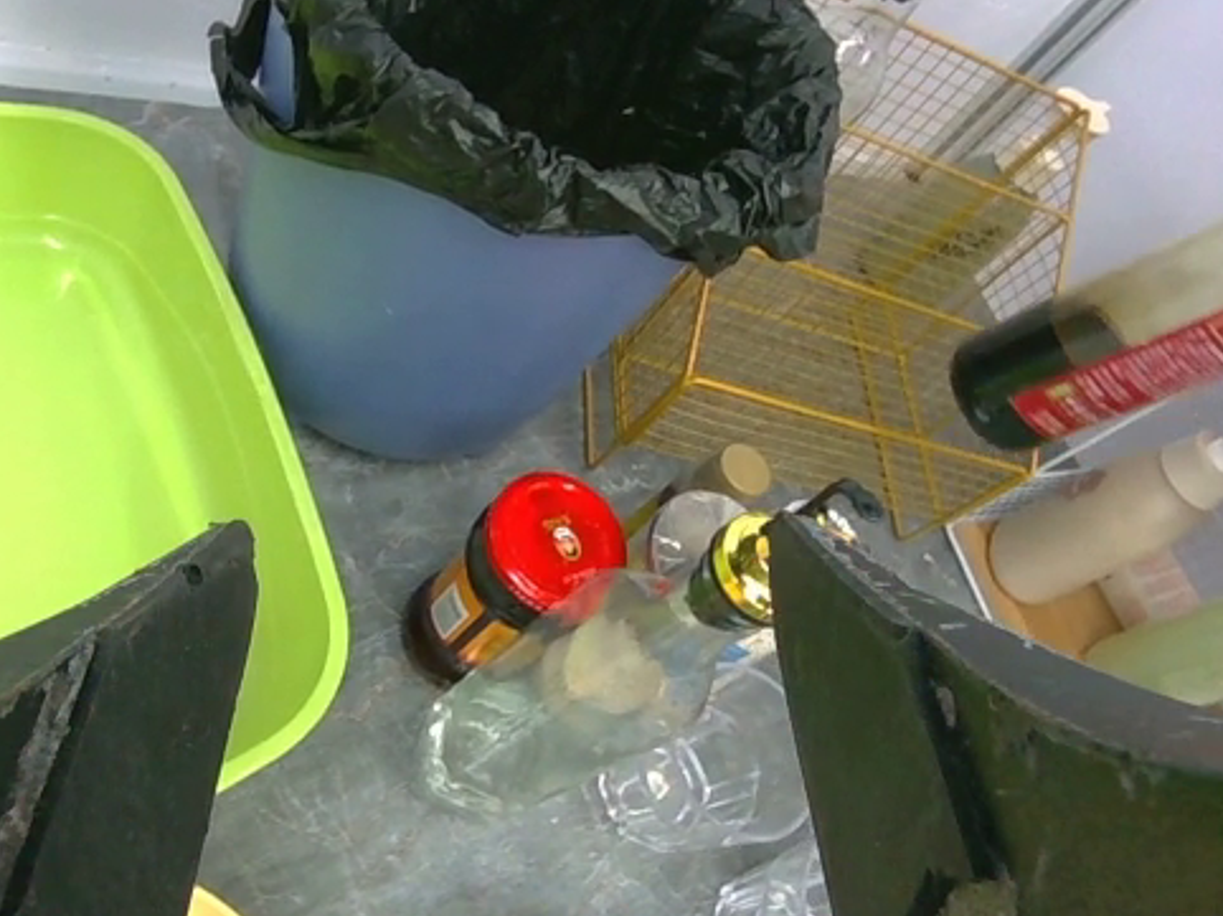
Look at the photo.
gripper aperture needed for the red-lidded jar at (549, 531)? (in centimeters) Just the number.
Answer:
4.7
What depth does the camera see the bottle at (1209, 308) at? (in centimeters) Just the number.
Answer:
45.6
